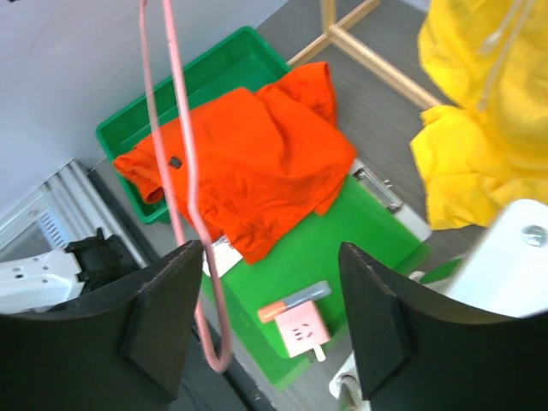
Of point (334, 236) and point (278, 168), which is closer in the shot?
point (278, 168)

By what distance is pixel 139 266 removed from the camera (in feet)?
1.932

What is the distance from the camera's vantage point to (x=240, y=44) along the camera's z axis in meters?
0.676

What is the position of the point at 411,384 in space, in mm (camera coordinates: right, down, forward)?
(28, 37, 68)

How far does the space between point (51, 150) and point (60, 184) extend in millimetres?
72

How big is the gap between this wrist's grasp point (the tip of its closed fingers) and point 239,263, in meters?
0.424

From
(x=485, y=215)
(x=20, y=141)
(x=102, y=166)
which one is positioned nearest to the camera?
(x=485, y=215)

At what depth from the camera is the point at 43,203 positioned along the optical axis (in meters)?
0.682

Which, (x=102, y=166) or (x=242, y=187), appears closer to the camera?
(x=242, y=187)

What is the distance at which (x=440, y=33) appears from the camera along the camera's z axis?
0.588 m

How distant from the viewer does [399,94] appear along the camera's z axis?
0.616 meters

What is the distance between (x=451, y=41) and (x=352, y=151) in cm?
27.8

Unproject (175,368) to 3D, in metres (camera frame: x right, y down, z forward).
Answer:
(-0.031, 0.050, 0.103)

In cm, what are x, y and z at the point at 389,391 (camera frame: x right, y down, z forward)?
(2.7, 4.5, 7.9)

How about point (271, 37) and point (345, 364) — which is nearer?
point (345, 364)

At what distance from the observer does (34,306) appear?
0.417m

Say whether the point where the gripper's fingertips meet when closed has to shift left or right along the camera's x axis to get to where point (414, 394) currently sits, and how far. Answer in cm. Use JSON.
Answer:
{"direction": "right", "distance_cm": 3.1}

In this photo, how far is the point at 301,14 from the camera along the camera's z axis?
0.727 m

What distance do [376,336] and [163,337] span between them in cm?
5.7

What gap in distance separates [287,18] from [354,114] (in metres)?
0.292

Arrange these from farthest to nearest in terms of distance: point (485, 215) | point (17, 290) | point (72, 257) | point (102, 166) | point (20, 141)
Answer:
point (102, 166) > point (20, 141) > point (485, 215) > point (72, 257) > point (17, 290)

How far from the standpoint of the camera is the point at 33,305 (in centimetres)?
41.6

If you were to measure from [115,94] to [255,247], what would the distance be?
16.83 inches

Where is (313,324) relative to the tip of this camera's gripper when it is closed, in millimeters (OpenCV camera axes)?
(55, 146, 307)

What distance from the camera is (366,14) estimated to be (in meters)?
0.691

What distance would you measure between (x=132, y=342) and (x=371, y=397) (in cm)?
6.4

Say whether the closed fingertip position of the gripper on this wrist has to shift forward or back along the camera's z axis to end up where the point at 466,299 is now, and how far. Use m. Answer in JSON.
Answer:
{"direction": "forward", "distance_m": 0.029}
